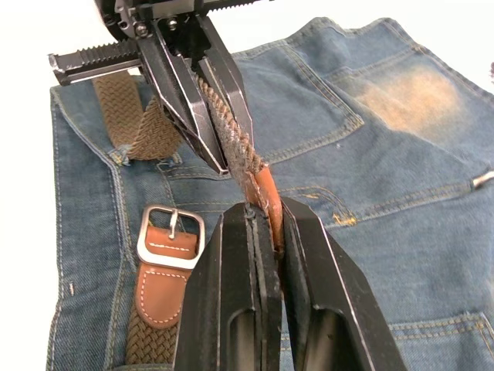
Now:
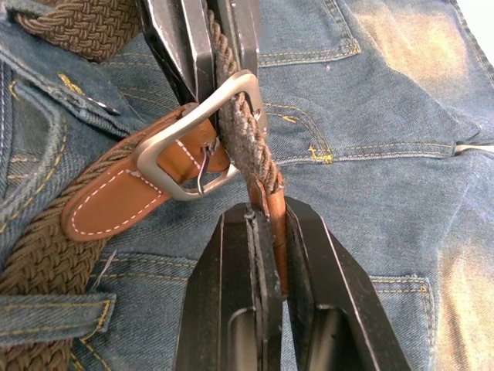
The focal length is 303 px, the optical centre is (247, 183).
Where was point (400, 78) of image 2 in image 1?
[402, 135]
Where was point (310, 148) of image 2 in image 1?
[334, 216]
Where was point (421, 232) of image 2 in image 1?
[460, 269]
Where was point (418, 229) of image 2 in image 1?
[457, 267]
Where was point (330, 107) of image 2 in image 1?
[347, 177]
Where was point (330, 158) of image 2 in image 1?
[354, 220]
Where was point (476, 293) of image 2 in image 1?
out of view
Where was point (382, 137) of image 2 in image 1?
[397, 191]
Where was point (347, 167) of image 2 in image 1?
[371, 225]
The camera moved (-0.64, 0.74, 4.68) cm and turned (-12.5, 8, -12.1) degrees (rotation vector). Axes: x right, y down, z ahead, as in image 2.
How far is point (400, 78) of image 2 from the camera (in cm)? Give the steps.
Same point in image 1: (402, 135)
Lens distortion: small
Corrected for the turn = (402, 135) rotated by (12.5, -8, 12.1) degrees = (371, 99)
Shift in x = 371 - 400 = -29 px
Pixels from centre = 371 - 247 = 124 px
Depth = (focal length * move right - pixels from centre * move ahead) / shift = (303 * (-0.64) - 124 * 4.68) / (-29) = (-193.92 - 580.32) / (-29) = -774.24 / (-29) = 26.7 cm
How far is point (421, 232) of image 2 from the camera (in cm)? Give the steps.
Same point in image 1: (460, 269)
Lens distortion: small
Corrected for the turn = (460, 269) rotated by (12.5, -8, 12.1) degrees = (381, 230)
Shift in x = 381 - 421 = -40 px
Pixels from centre = 381 - 247 = 134 px
Depth = (focal length * move right - pixels from centre * move ahead) / shift = (303 * (-0.64) - 134 * 4.68) / (-40) = (-193.92 - 627.12) / (-40) = -821.04 / (-40) = 20.5 cm
